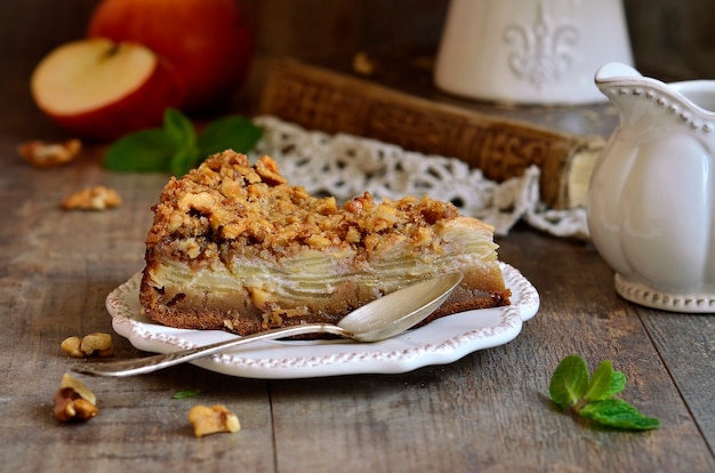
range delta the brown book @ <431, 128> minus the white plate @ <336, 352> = 25.1 cm
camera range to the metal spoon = 55.7 cm
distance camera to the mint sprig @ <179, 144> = 80.0 cm
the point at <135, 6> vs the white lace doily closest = the white lace doily
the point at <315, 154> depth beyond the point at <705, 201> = 20.6 cm
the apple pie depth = 56.7 cm
